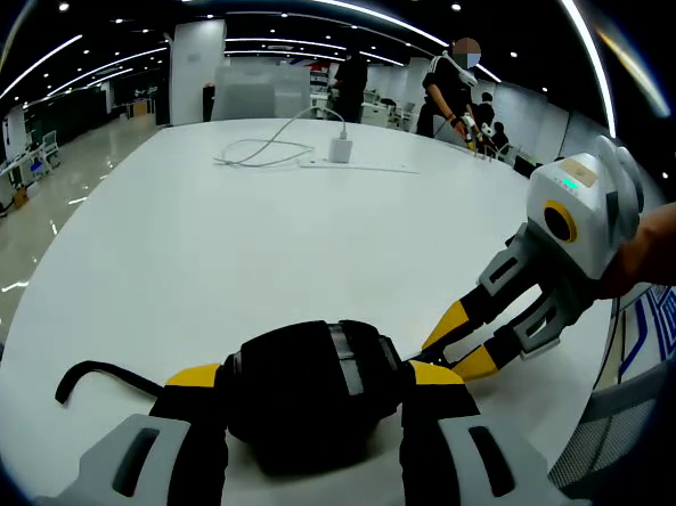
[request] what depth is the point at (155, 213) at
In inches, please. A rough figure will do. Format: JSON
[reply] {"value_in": 10}
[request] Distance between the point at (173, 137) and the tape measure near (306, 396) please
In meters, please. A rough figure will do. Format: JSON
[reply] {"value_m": 0.81}
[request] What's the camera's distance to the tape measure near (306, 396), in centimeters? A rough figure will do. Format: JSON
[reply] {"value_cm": 7}
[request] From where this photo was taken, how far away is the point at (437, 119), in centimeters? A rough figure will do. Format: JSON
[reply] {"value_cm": 121}
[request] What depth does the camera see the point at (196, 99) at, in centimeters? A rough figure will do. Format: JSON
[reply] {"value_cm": 346}
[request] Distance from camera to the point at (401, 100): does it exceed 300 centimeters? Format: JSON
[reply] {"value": true}
